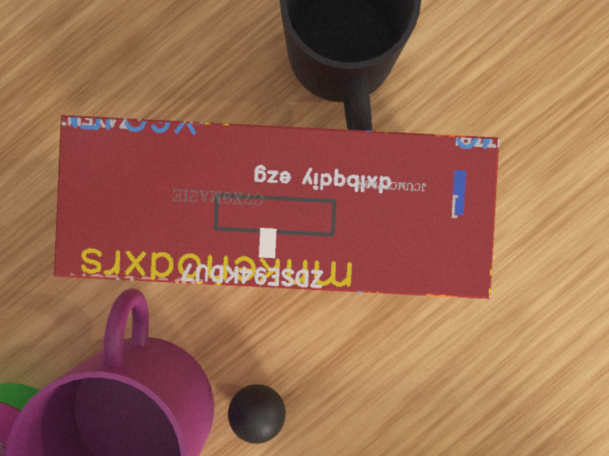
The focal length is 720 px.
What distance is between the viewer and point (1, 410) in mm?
411

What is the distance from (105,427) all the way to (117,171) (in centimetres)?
25.6

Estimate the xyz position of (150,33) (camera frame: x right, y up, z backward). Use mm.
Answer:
(-97, 123, -457)

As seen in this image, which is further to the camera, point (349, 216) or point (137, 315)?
point (137, 315)

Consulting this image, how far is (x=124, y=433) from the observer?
459 millimetres

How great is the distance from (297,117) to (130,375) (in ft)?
0.624

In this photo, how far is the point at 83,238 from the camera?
0.259 m

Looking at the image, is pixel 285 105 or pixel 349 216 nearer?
pixel 349 216

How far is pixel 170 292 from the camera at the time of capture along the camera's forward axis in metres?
0.460

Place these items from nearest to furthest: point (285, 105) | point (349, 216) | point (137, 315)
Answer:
point (349, 216) < point (137, 315) < point (285, 105)

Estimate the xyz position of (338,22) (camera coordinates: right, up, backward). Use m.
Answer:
(0.021, 0.129, -0.451)

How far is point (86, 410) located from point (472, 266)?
0.300 meters

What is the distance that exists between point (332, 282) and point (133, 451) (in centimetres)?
26.3

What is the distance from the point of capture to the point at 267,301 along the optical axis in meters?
0.460

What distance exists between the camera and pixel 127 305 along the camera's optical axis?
0.387 metres

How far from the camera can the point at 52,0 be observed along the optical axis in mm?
457

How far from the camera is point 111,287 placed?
46.1 cm
